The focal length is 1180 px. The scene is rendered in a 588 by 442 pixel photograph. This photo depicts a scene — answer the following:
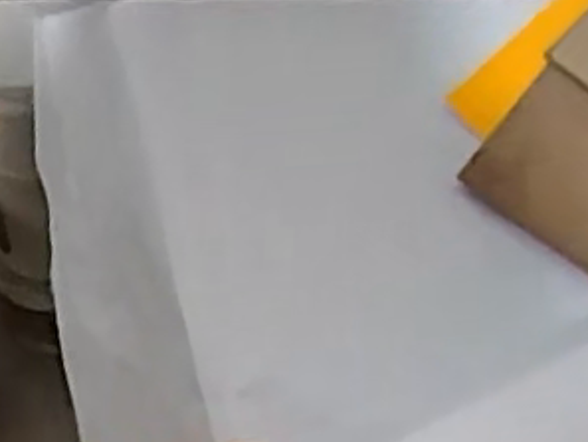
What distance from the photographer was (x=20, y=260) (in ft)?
3.136

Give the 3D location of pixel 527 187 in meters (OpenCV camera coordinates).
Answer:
(0.067, -0.010, 0.352)

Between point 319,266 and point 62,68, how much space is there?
0.131 m

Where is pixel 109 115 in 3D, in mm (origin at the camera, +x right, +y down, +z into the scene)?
(-59, -34, 376)

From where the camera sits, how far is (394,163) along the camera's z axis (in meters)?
0.351

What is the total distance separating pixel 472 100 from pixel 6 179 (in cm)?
53.6

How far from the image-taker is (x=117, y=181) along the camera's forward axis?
1.207 ft

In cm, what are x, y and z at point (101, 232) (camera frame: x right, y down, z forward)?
(-6.1, 0.4, 37.5)

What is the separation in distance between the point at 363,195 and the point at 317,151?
0.77 inches

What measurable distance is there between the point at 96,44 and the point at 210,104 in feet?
0.165

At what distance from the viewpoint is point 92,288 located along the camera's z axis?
38.5 centimetres

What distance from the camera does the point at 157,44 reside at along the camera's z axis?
374 millimetres

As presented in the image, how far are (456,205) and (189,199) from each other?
7.7 cm

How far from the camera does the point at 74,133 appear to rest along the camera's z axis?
0.396 meters

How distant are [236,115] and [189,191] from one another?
2.9 centimetres

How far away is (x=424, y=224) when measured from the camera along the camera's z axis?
1.126ft

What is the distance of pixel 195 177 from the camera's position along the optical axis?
1.154ft

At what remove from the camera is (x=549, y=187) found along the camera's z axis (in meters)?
0.353
